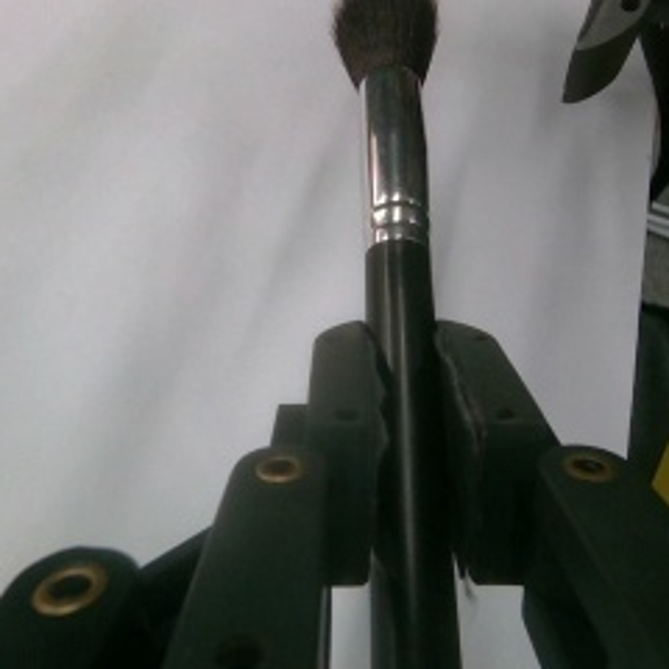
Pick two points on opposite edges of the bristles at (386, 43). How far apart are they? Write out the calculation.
True size ≈ 2.1 cm
Opposite edges: (335, 43), (433, 43)
Apparent size = 433 - 335 = 98 px
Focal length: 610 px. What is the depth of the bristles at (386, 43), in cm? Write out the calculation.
Distance = focal length * true size / apparent size = 610 * 2.1 / 98 = 13.1 cm
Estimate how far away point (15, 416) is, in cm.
17.8
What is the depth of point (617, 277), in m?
0.24
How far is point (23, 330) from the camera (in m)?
0.19
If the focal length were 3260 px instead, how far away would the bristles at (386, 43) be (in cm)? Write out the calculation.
Distance = focal length * true size / apparent size = 3260 * 2.1 / 98 = 69.9 cm
